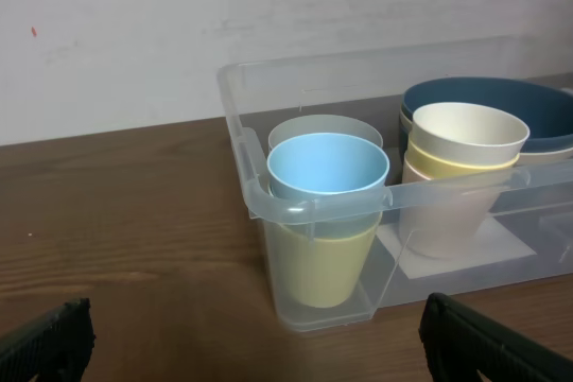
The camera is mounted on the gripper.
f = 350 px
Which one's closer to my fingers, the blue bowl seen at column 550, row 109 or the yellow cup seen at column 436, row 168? My pick is the yellow cup.
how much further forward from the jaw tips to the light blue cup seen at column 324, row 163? Something like 169 mm.
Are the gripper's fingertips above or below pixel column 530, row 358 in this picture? In the picture, the gripper's fingertips are above pixel column 530, row 358.
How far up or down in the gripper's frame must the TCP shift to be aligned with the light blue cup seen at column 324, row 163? It's 22 mm down.
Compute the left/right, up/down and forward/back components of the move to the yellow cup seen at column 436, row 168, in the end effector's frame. Go 139 mm right, 24 mm down and 165 mm forward.
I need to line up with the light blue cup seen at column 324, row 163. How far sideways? Roughly 56 mm right.
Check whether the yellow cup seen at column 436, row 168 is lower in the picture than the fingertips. No.
